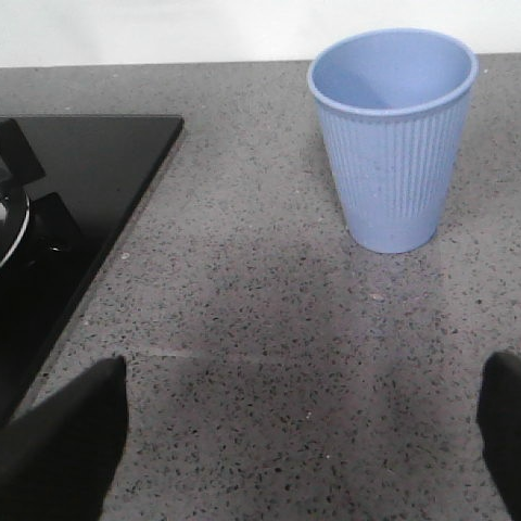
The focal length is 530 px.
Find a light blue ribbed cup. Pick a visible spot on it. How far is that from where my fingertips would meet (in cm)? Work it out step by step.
Where the fingertips would meet: at (313, 393), depth ≈ 11.7 cm
Light blue ribbed cup: at (389, 87), depth ≈ 30.5 cm
Ahead = object depth - fingertip depth = 30.5 - 11.7 = 18.8 cm
Right of the fingertips ≈ 4.4 cm
Down from the fingertips ≈ -12.4 cm
Total distance = sqrt(ahead^2 + right^2 + down^2) = sqrt(18.8^2 + 4.4^2 + (-12.4)^2) = 22.9 cm
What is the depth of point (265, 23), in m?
0.488
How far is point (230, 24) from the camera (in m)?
0.495
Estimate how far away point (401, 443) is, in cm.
24.1
